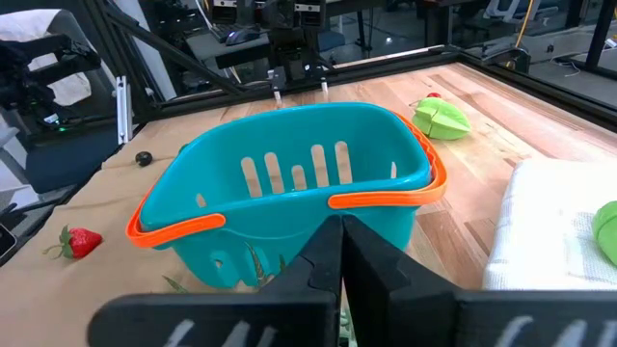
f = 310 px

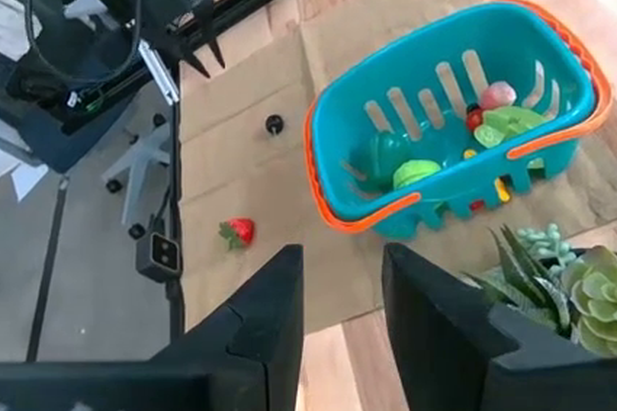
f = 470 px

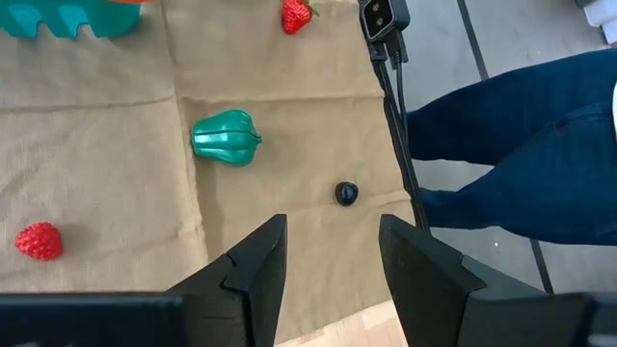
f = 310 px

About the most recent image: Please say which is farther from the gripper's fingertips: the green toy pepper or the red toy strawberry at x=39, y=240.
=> red toy strawberry
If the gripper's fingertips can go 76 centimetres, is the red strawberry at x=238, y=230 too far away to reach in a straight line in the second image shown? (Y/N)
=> N.
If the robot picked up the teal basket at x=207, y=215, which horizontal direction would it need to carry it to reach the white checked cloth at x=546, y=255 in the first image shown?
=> right
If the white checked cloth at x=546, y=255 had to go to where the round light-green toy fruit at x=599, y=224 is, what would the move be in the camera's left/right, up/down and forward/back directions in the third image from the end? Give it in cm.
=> 3.6 right / 2.2 up / 0.0 back
